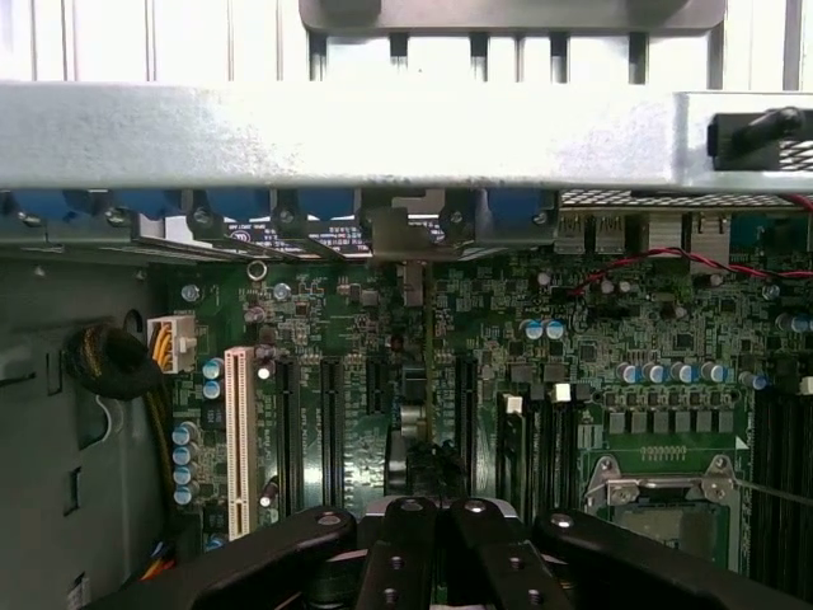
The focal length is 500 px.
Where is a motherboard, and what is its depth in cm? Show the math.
Position in the image: (602, 397)
Edge pixels: (173, 384), (767, 420)
Apparent size = √((767 − 173)² + (420 − 384)²) = 595 px
Actual size ≈ 27.9 cm
Distance from the camera = focal length × actual size / apparent size = 500 × 27.9 / 595 = 23.4 cm
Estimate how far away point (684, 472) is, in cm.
23.7
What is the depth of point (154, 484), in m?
0.224
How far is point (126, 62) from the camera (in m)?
0.239
